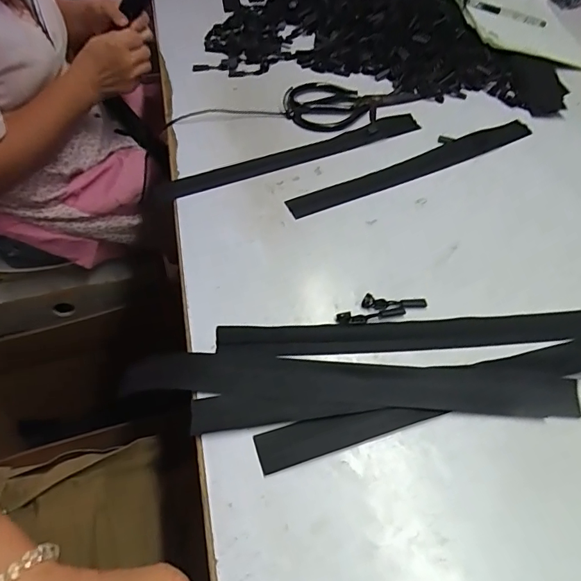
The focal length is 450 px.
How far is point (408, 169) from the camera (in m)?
0.544
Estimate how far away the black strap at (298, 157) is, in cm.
55.7
